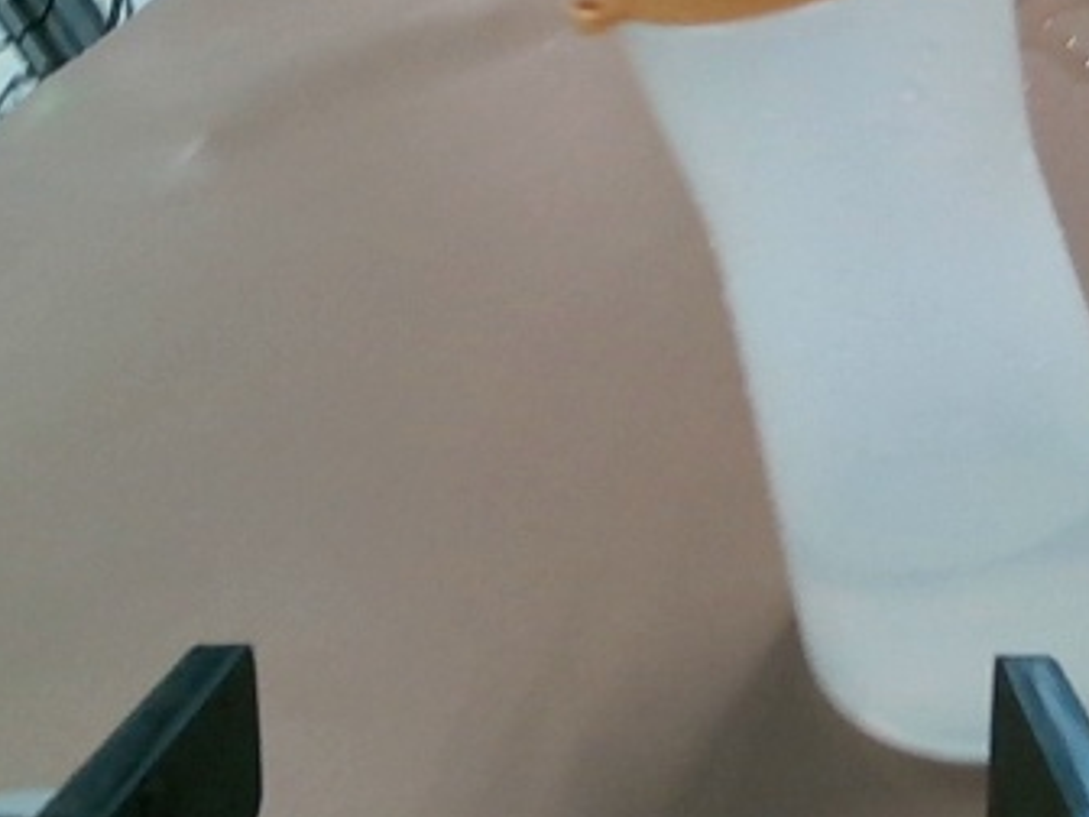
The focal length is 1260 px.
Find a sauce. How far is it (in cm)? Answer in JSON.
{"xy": [889, 222], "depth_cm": 16.0}
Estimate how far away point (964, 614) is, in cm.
19.2
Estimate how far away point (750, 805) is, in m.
0.221
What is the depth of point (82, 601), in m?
0.327
